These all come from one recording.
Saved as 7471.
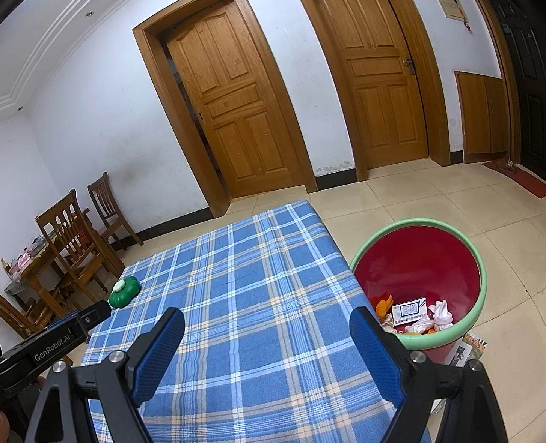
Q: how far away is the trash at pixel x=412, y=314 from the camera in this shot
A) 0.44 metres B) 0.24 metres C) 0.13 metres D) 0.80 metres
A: A
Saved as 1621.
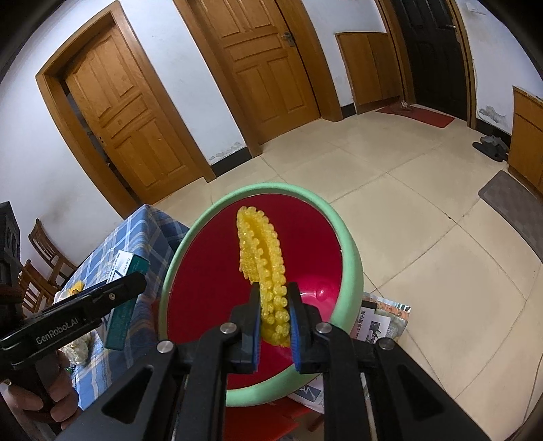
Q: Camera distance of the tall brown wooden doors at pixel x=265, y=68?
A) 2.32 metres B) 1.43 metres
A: B
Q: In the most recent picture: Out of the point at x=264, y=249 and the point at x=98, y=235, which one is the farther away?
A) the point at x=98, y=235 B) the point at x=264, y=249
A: A
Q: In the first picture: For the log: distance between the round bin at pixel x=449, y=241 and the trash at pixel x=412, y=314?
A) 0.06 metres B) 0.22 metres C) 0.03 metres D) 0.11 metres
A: B
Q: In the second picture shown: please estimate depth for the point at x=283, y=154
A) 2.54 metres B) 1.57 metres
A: B
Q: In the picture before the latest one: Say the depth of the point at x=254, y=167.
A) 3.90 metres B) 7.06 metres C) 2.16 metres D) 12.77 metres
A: C
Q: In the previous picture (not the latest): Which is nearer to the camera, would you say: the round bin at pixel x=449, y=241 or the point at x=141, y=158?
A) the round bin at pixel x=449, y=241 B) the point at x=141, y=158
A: A
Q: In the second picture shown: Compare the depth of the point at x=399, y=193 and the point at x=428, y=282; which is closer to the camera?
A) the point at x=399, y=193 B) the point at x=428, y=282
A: B
